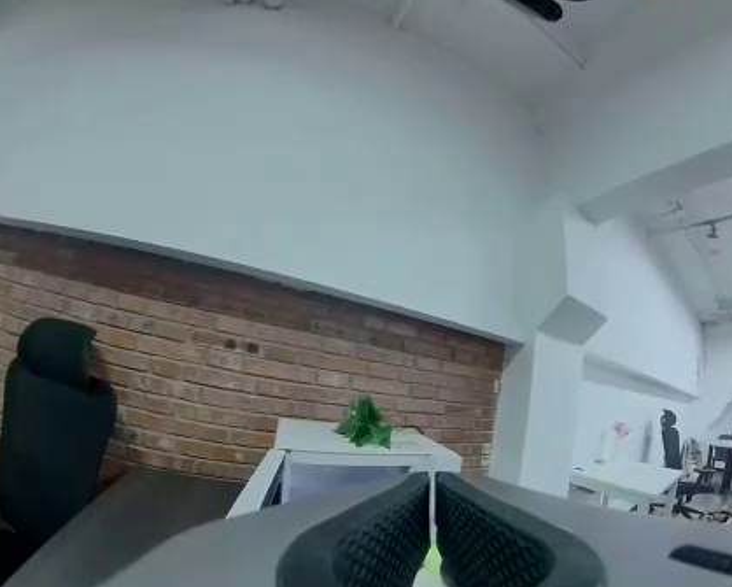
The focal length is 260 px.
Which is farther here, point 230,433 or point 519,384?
point 519,384

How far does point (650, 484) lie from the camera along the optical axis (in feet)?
2.088

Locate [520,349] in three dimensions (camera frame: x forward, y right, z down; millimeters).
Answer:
(1041, 699, 239)

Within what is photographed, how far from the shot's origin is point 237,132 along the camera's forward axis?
88.4cm

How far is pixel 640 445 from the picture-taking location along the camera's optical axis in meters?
1.466

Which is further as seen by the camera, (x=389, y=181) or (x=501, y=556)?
(x=389, y=181)

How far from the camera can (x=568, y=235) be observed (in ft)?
3.254

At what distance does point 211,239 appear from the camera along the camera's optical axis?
2.538 feet

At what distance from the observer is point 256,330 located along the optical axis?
2.868 ft

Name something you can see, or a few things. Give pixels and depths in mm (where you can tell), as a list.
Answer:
- small green plant (366, 421): 596 mm
- black chair (46, 428)

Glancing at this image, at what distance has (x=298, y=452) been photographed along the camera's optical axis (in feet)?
1.560

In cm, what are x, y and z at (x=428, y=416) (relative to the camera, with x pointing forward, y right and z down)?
(95.5, 23.6, 48.8)

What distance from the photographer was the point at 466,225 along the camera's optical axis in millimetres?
1071

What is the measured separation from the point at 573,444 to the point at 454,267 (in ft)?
3.544

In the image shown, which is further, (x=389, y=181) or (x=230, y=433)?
(x=389, y=181)

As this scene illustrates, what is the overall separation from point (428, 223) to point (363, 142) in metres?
0.409

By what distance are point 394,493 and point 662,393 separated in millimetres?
4105

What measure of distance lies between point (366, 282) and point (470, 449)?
84.5 centimetres
